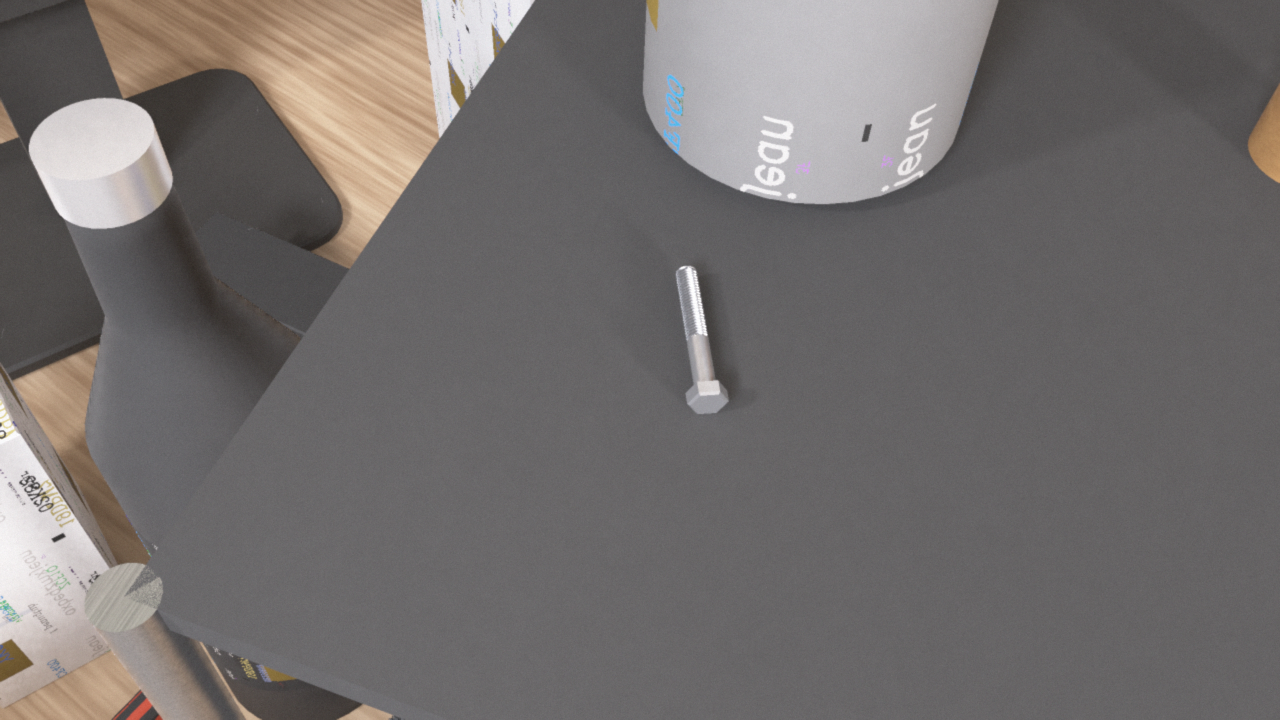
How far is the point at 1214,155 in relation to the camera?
31.8cm

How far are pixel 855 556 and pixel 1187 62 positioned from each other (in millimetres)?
191

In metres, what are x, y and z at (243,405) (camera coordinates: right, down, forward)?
(-0.119, 0.014, 0.367)

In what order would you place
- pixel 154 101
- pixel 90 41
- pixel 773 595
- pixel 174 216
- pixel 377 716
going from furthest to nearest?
pixel 154 101, pixel 90 41, pixel 377 716, pixel 174 216, pixel 773 595

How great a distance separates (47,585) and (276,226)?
0.854 ft

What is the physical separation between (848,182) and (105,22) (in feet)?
2.219

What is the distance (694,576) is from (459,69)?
44.2cm

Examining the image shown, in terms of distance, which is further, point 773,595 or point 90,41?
point 90,41

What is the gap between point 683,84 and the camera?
286 millimetres

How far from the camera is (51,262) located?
2.175 ft

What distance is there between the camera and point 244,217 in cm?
68.8

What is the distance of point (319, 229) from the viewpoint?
0.684 meters

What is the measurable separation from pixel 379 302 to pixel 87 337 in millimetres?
422

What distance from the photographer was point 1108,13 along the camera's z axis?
1.160 ft

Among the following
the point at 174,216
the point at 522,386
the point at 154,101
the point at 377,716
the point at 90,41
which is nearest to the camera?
the point at 522,386

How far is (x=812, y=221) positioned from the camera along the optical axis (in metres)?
0.299

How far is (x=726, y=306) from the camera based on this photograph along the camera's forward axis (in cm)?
28.2

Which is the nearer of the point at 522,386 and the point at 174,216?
the point at 522,386

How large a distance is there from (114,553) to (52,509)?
12.0cm

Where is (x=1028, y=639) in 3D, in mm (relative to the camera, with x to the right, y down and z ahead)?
(74, 53, 234)

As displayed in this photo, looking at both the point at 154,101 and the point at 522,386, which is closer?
the point at 522,386

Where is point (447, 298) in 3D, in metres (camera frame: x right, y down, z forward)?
(-0.044, -0.014, 0.281)

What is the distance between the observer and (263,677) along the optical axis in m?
0.479
